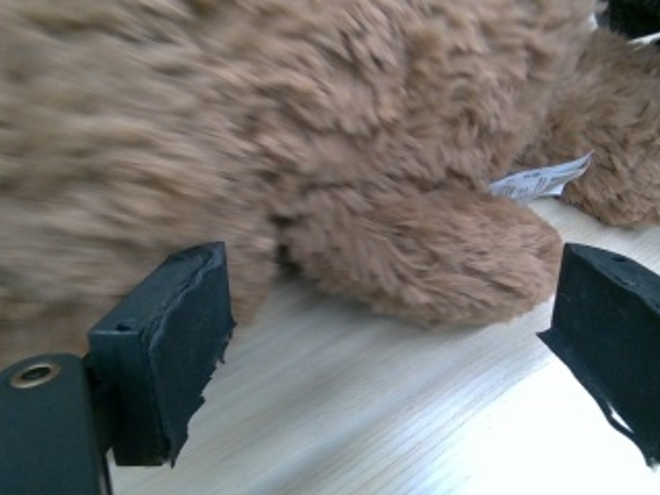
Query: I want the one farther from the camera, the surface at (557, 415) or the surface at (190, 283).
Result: the surface at (557, 415)
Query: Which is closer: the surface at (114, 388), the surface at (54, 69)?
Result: the surface at (114, 388)
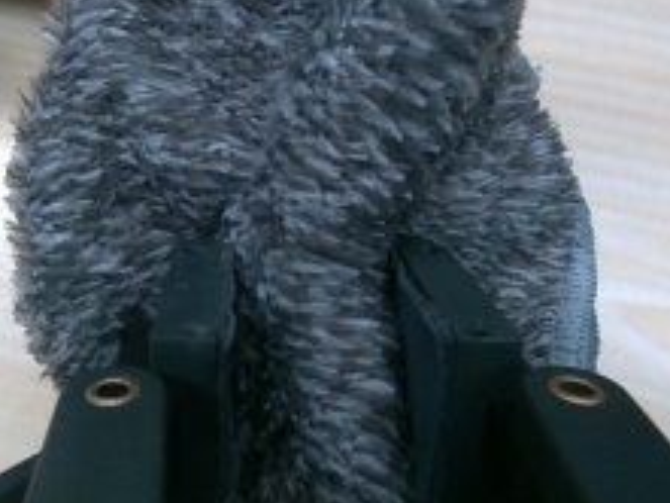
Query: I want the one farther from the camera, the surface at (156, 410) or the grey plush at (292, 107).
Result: the grey plush at (292, 107)
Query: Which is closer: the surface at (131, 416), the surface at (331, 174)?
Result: the surface at (131, 416)
